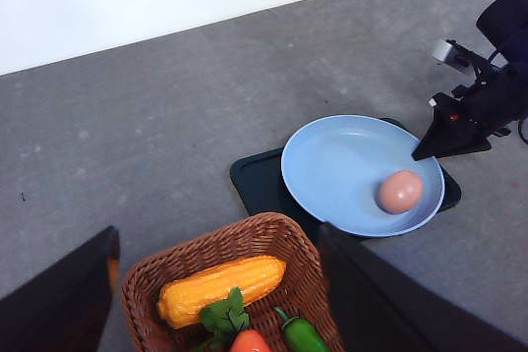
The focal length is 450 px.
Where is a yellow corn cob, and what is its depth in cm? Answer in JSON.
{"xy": [256, 275], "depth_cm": 45.9}
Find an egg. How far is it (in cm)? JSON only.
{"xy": [400, 193], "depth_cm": 56.2}
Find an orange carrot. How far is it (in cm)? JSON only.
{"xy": [249, 350], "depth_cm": 40.8}
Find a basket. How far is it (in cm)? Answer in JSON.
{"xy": [268, 232], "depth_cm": 49.8}
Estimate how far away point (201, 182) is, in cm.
61.3
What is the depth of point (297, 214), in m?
0.571
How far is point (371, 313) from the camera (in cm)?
9.2
